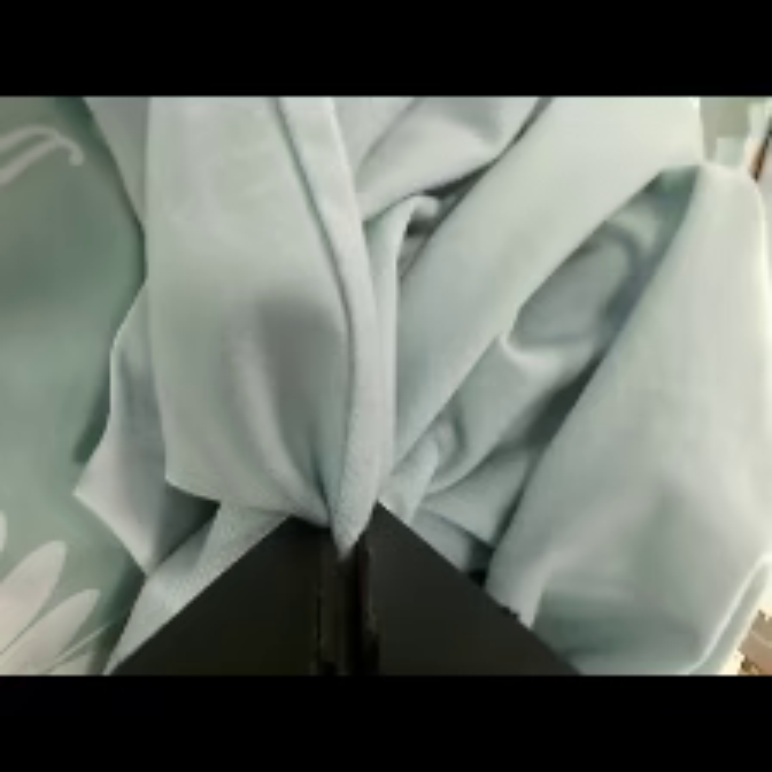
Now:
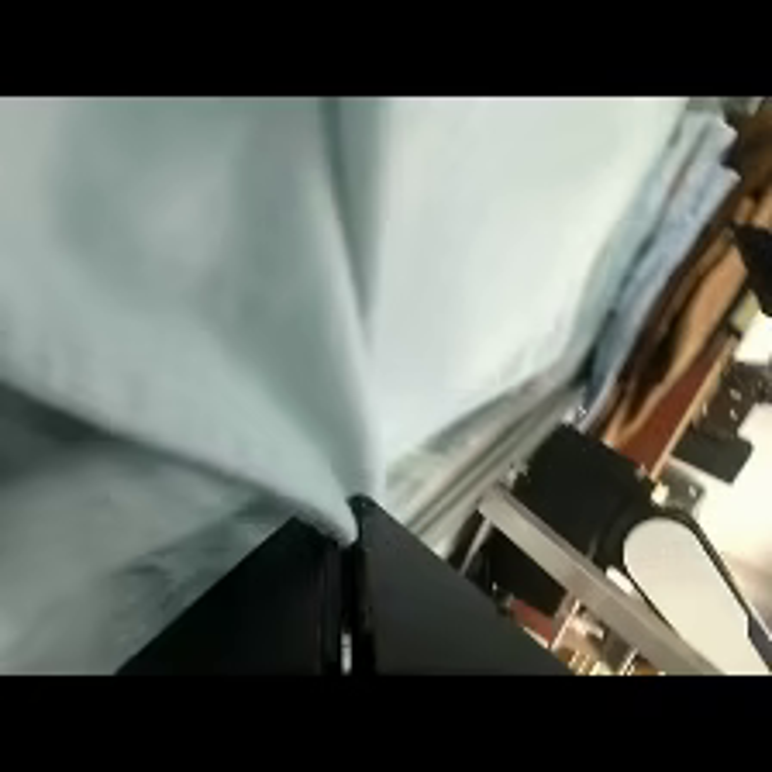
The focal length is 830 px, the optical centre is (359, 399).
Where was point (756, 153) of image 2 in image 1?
out of view
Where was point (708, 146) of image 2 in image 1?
out of view
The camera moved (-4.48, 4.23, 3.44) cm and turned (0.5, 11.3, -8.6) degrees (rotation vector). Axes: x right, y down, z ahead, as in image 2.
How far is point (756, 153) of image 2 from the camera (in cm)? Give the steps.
Same point in image 1: out of view, so can't triangulate
Depth ~ 60.9 cm
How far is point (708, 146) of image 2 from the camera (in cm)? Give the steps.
Same point in image 1: out of view, so can't triangulate
Depth ~ 59.9 cm
